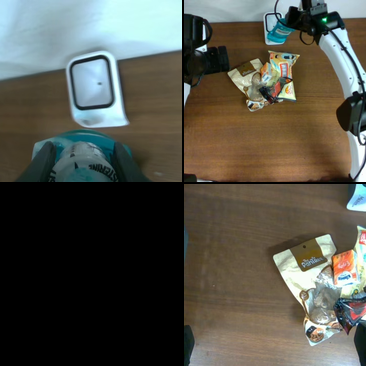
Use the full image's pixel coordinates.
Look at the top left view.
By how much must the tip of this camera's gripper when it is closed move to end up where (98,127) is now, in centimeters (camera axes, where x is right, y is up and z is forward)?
(2.0, -3.7, 22.7)

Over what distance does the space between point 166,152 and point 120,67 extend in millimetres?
177

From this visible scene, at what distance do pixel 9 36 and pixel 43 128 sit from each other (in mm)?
206

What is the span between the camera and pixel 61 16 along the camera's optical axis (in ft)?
0.776

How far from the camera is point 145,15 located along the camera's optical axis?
0.234 m

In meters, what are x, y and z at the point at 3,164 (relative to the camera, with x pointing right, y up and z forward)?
(-0.214, -0.178, 0.386)

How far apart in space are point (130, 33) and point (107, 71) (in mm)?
75

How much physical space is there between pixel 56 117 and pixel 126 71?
182 mm

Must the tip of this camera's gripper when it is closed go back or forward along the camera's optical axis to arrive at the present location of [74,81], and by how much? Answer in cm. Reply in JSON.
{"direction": "forward", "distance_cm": 19.0}

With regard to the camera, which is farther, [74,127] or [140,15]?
[74,127]

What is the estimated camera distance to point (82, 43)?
0.990ft

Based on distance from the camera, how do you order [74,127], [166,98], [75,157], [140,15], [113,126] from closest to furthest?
1. [75,157]
2. [140,15]
3. [166,98]
4. [113,126]
5. [74,127]

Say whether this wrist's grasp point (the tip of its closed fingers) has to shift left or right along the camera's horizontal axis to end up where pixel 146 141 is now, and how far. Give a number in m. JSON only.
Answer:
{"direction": "right", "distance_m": 0.100}

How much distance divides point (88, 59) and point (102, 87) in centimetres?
5.4

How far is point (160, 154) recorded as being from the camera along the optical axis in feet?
0.895

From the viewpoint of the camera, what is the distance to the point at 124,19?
0.794 ft

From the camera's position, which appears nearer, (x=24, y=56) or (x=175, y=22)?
(x=175, y=22)

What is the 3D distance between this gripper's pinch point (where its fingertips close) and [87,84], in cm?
18.8

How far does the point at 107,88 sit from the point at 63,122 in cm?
14.6

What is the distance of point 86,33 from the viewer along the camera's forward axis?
27.4 centimetres

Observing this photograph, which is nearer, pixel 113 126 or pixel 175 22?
pixel 175 22

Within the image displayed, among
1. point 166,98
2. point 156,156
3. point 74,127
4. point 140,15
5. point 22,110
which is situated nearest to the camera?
point 140,15

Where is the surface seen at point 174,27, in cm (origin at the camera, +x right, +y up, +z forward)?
(12.7, 9.7, 25.6)

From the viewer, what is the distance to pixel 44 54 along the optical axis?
1.124 feet

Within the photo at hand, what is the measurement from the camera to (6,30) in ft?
0.880

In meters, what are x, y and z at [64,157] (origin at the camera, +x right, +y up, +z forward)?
(-0.013, -0.032, 0.078)

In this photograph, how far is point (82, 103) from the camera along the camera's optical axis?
0.914 ft
